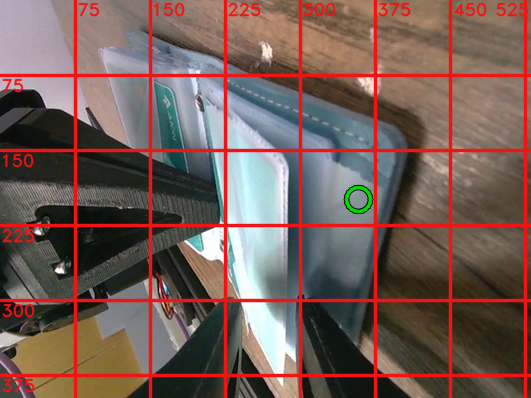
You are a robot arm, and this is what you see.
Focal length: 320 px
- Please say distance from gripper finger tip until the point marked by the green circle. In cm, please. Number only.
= 4.8
